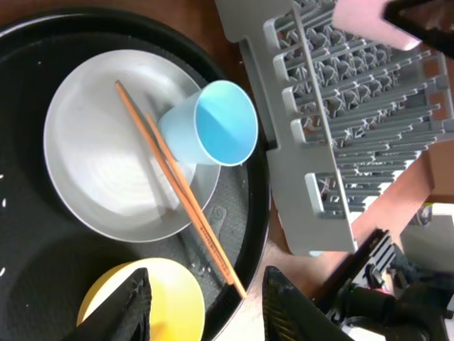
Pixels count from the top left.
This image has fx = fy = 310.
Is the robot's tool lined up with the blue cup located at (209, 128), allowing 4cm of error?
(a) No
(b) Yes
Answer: b
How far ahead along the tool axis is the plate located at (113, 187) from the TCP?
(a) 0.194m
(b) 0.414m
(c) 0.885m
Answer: a
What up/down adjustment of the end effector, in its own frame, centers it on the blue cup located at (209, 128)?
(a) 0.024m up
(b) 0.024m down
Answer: b
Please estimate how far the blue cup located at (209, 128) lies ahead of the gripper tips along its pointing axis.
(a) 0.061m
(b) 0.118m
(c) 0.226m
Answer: c
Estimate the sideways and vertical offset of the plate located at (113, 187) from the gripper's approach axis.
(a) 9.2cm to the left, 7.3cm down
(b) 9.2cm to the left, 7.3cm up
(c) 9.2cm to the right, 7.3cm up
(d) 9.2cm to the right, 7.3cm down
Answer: a
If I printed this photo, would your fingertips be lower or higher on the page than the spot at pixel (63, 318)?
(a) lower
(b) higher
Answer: b
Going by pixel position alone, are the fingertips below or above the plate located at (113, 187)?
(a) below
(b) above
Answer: a
